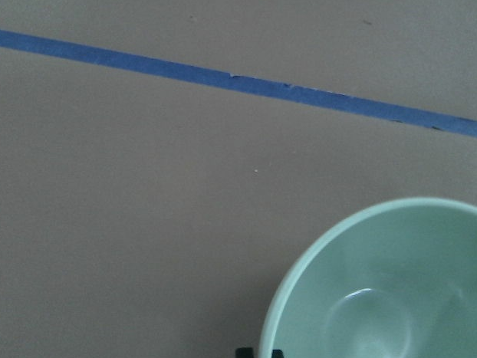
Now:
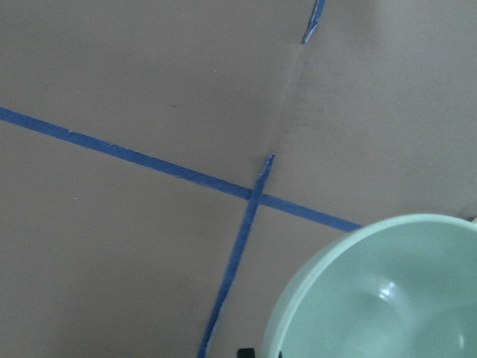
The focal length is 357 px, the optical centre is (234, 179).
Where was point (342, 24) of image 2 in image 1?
out of view
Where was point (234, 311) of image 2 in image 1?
out of view
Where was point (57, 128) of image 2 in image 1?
[214, 73]
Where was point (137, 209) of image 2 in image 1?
[347, 176]
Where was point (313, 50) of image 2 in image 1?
out of view
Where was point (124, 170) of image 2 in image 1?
[317, 121]
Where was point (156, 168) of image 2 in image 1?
[363, 112]
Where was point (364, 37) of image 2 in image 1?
out of view
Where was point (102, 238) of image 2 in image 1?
[303, 226]
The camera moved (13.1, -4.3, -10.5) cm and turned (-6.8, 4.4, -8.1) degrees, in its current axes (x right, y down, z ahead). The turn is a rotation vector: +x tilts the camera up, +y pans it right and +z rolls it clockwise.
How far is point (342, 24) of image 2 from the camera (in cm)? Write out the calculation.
Same point in image 1: out of view, so can't triangulate
Depth by eye ≈ 33.6 cm
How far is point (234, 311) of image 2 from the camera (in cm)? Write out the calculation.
Same point in image 1: out of view, so can't triangulate
Depth by eye ≈ 31.4 cm
